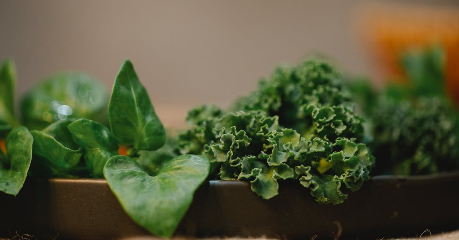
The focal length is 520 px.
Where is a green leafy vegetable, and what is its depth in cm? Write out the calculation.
Position in the image: (285, 135)
Endpoints: (179, 135), (362, 135)
Size in the image = 362 - 179 = 183 px
Physical size ≈ 10.0 cm
Distance = focal length * physical size / size in the image = 520 * 10.0 / 183 = 28.4 cm
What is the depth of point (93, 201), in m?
0.262
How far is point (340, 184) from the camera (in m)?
0.260
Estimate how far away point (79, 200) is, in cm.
26.4
